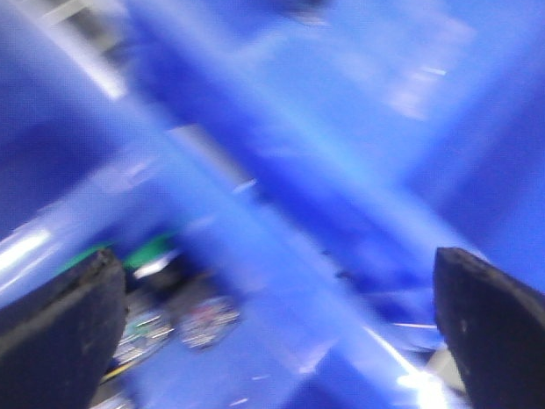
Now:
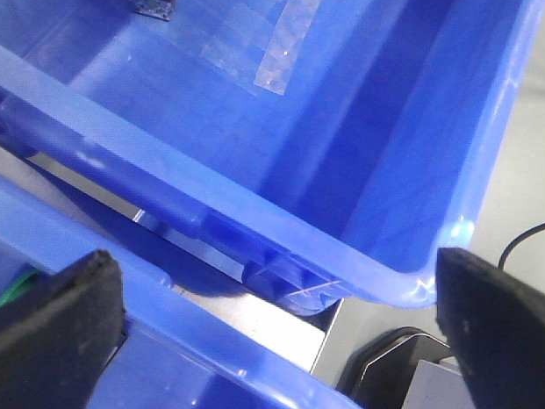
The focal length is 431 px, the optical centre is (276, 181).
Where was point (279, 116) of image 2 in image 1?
[414, 141]
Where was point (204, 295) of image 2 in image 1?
hidden
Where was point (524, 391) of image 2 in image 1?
on the gripper
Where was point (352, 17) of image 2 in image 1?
[507, 59]
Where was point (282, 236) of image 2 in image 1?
hidden
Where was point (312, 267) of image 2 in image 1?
hidden
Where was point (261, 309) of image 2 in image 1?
hidden
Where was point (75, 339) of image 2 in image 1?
on the gripper
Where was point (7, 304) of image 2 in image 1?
on the gripper
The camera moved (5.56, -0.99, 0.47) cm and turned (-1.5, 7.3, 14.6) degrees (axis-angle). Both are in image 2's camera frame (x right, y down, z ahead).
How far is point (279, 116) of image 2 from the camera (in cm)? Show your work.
Same point in image 1: (414, 141)
Lens distortion: small
With the camera's turn undone = (414, 141) rotated by (1.5, -7.3, -14.6) degrees = (341, 105)
Disparity in x = 341 - 279 = 62 px
Pixels from centre = 341 - 276 = 65 px
Depth = (focal length · move right - pixels from centre · move ahead) / disparity = (431 · 5.56 - 65 · 0.47) / 62 = (2396.36 - 30.55) / 62 = 2365.81 / 62 = 38.2 cm
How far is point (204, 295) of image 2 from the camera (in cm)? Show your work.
Same point in image 1: hidden, so can't triangulate
Depth ≈ 32.0 cm
